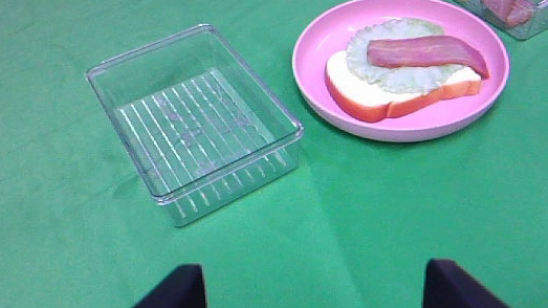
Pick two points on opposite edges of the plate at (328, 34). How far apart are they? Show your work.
True size ≈ 21.0 cm
Edge pixels: (292, 67), (508, 67)
Size in the image = 508 − 292 = 216 px
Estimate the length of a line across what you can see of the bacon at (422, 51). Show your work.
True size ≈ 11.6 cm
Edge pixels: (368, 46), (483, 58)
Size in the image = √((483 − 368)² + (58 − 46)²) = 116 px
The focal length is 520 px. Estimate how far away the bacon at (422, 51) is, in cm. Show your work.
Distance from the camera = focal length × true size / size in the image = 520 × 11.6 / 116 = 52.0 cm
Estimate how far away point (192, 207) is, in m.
0.425
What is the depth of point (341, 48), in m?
0.559
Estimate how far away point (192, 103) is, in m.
0.530
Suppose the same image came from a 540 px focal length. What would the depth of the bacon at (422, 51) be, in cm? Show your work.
Distance from the camera = focal length × true size / size in the image = 540 × 11.6 / 116 = 54.0 cm
